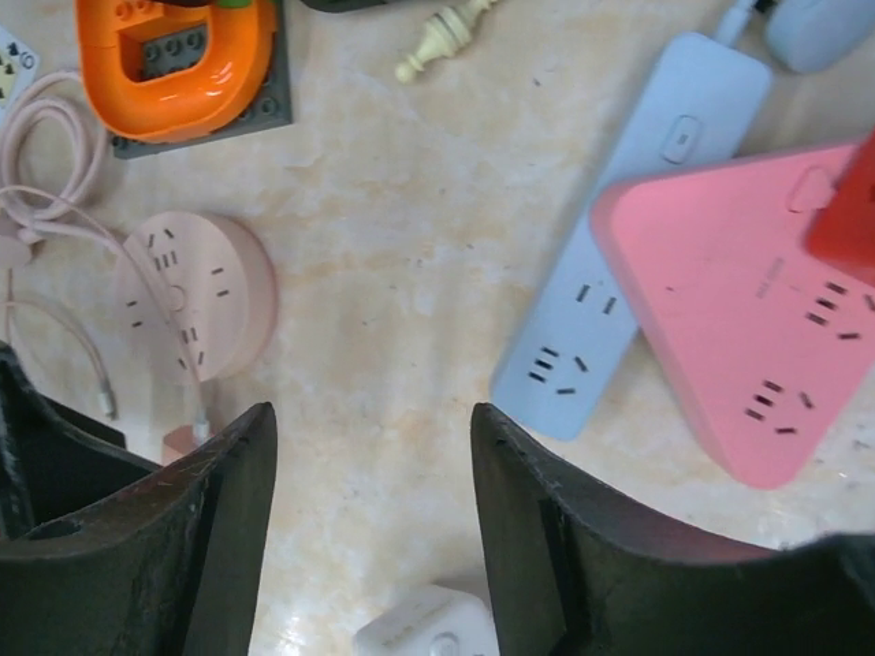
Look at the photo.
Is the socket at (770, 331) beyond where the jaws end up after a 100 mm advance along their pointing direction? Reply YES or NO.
NO
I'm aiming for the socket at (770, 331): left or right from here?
right
